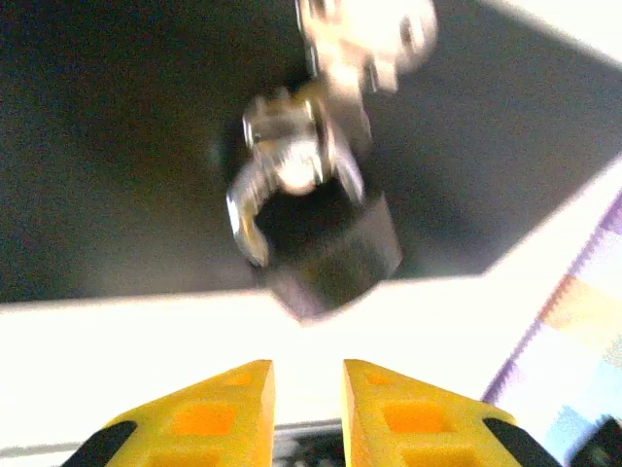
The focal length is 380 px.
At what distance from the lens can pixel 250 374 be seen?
8.0cm

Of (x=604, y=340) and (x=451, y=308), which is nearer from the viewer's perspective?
(x=451, y=308)

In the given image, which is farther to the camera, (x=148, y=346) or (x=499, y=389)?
(x=499, y=389)

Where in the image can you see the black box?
(107, 165)

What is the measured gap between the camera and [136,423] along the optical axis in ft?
0.20

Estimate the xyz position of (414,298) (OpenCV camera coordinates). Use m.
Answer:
(0.119, 0.069, 0.416)

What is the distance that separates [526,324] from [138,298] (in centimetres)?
55.6

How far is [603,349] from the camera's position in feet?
1.85

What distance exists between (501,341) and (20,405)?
1.890ft

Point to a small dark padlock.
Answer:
[335, 256]

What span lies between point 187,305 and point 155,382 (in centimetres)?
7.6

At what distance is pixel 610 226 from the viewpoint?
0.59 m

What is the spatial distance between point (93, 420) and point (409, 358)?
1.115 ft

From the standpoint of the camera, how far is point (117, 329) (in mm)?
273

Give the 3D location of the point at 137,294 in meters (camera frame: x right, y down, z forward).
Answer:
(-0.114, 0.040, 0.259)

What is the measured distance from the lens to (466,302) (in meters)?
0.47

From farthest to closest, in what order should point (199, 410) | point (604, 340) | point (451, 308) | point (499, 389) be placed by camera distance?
1. point (499, 389)
2. point (604, 340)
3. point (451, 308)
4. point (199, 410)

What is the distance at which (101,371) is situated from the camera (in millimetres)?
282

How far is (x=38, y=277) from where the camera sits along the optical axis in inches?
8.87
